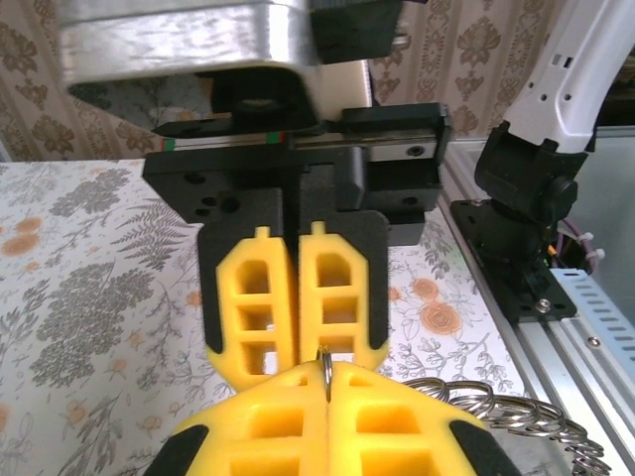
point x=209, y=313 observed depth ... 11 cm
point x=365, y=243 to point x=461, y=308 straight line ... 32 cm
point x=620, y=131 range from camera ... 71 cm
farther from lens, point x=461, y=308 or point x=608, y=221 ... point x=608, y=221
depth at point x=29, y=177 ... 59 cm
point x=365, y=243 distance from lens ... 11 cm
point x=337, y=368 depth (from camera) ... 8 cm
